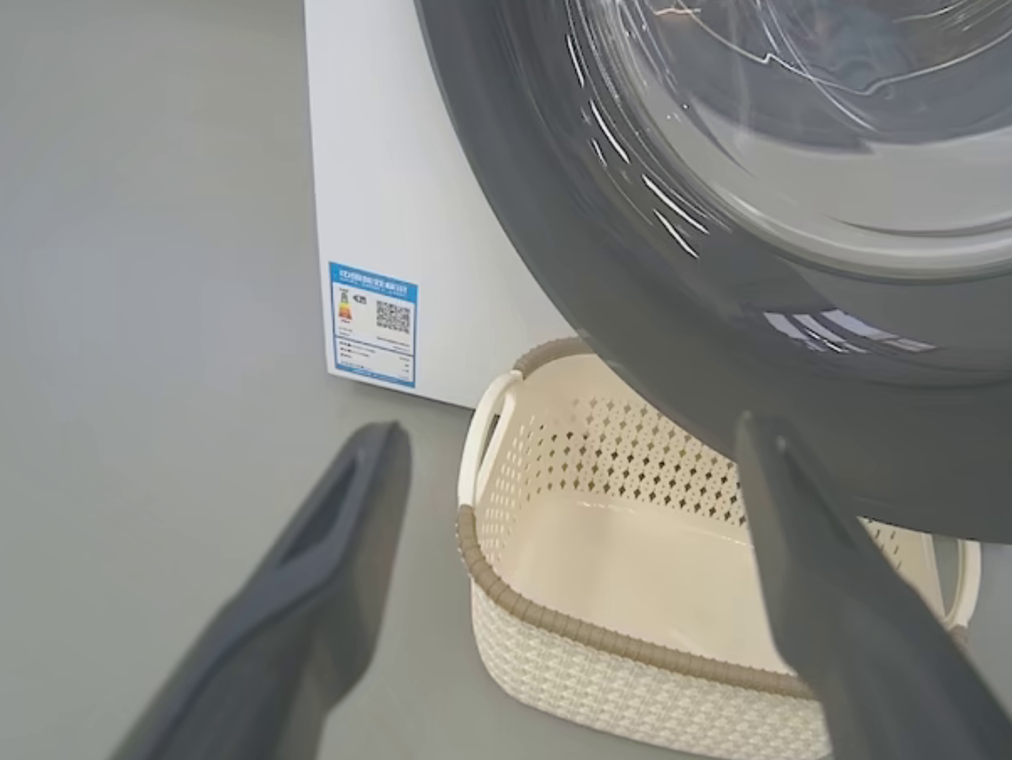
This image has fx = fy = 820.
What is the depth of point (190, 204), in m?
0.76
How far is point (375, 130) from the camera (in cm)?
47.4
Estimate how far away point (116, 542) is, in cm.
50.0
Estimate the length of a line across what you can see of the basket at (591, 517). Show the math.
Actual size ≈ 23.1 cm
Opposite edges: (533, 352), (673, 746)
Size in the image = √((673 − 533)² + (746 − 352)²) = 418 px
